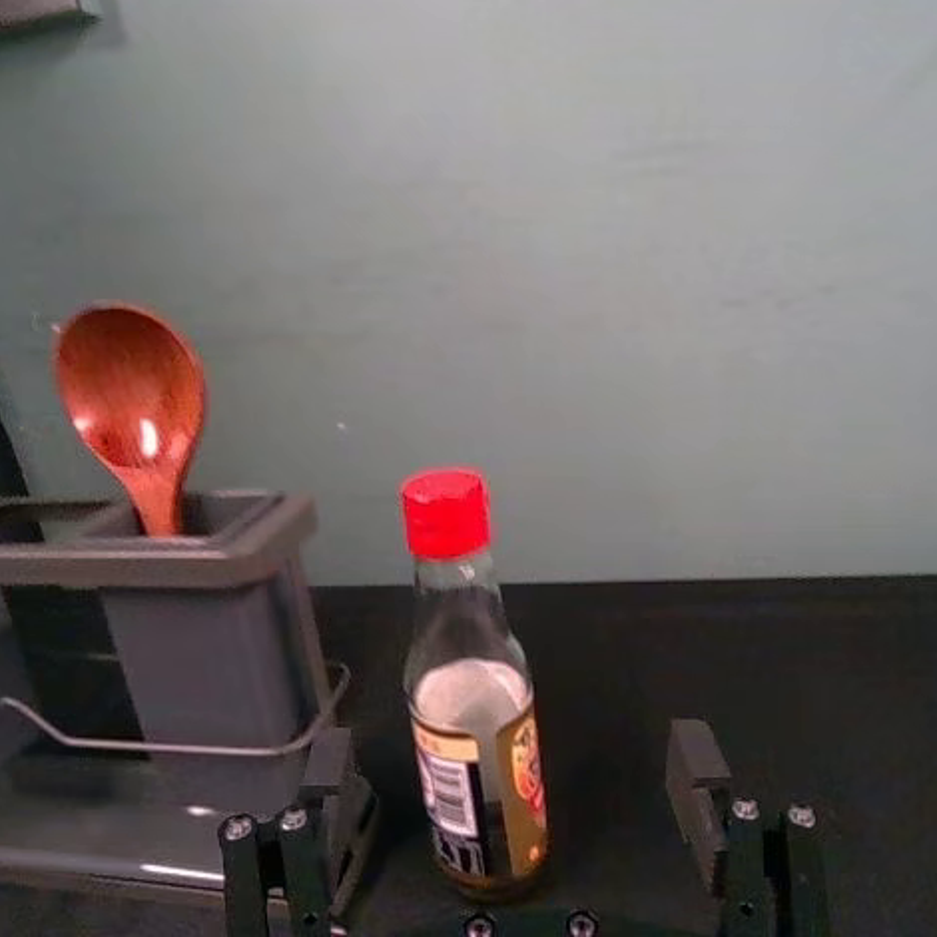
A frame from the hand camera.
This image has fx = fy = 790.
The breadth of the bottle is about 0.046 meters.
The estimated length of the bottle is 0.164 meters.
